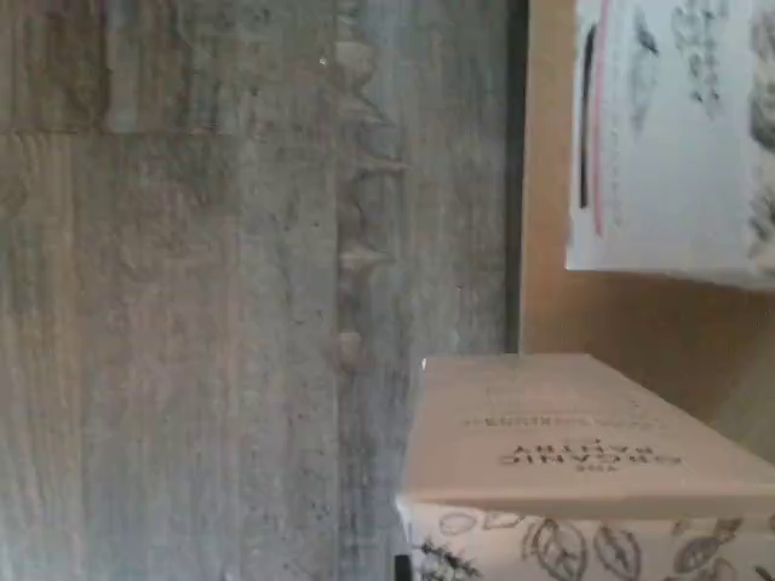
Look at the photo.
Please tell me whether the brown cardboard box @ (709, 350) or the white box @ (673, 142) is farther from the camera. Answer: the brown cardboard box
